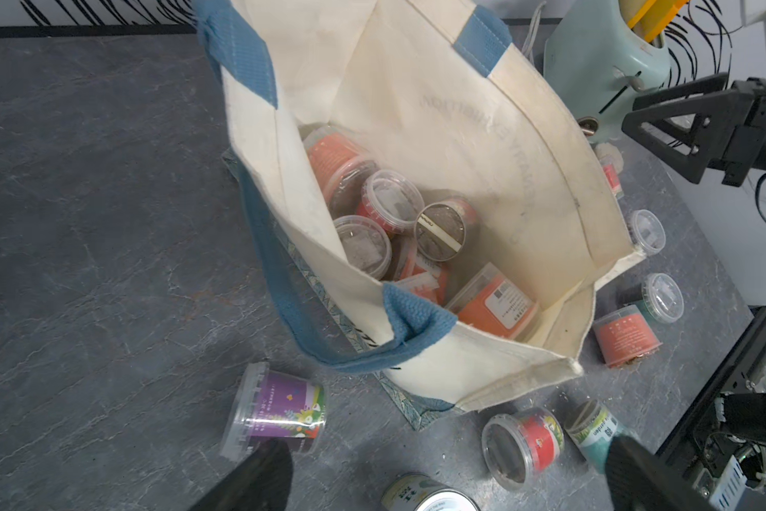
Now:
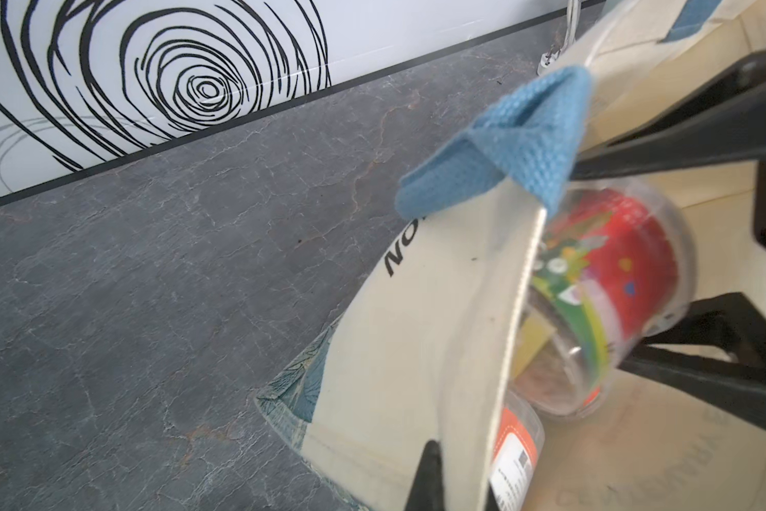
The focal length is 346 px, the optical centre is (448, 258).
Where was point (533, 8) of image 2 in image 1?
[502, 10]
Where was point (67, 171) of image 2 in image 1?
[33, 22]
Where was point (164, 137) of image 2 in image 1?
[149, 19]
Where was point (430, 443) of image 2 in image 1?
moved
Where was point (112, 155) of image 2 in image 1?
[87, 21]
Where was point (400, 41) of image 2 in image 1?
hidden
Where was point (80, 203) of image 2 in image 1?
[59, 62]
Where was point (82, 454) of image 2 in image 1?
[85, 298]
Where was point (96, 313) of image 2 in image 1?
[89, 176]
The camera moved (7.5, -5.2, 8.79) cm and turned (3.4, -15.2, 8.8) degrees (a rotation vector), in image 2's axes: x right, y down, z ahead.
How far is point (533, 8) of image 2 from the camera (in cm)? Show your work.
In image 1: (502, 10)
Lens distortion: small, but non-square pixels can throw off triangulation
Estimated depth ≈ 57.8 cm
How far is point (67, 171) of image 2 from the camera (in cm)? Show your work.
In image 1: (33, 22)
Lens distortion: small, but non-square pixels can throw off triangulation
Estimated depth ≈ 38.0 cm
